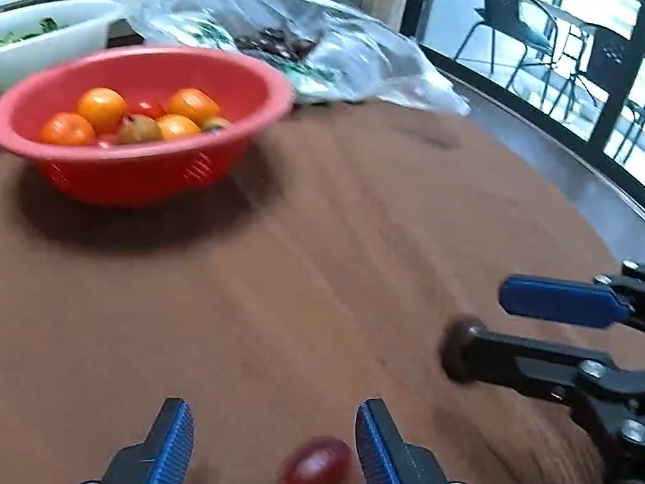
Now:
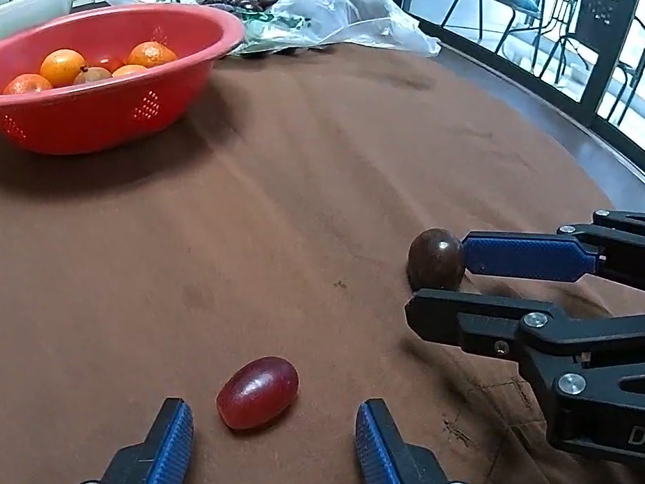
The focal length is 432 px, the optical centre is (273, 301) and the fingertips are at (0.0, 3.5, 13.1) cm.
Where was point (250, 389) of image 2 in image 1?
[304, 463]
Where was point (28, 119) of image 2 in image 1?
[78, 171]
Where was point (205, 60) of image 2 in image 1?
[257, 128]
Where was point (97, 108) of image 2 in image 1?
[149, 169]
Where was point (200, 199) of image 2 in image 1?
[248, 264]
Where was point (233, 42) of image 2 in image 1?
[281, 106]
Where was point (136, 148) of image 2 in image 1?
[179, 203]
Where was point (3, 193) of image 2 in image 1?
[45, 241]
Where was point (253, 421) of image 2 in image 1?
out of view
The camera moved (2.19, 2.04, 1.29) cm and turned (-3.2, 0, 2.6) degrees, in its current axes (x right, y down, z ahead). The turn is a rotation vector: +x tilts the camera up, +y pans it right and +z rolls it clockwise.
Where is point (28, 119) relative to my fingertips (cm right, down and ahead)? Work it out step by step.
Match in image 1: (78, 171)
Lens distortion: too large to triangulate
Depth by eye ~ 18.4 cm
Right of the camera ~ -12.8 cm
Down from the camera ~ -9.5 cm
Offset = (right, down, depth) - fingertips = (-12.8, -9.5, 18.4) - (0.0, 3.5, 13.1) = (-12.8, -13.0, 5.3) cm
Between the fingers? no
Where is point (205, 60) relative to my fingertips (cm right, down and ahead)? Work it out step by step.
Match in image 1: (257, 128)
Lens distortion: too large to triangulate
Depth by eye ~ 19.0 cm
Right of the camera ~ -3.4 cm
Down from the camera ~ -12.1 cm
Offset = (right, down, depth) - fingertips = (-3.4, -12.1, 19.0) - (0.0, 3.5, 13.1) = (-3.4, -15.6, 5.9) cm
Between the fingers? no
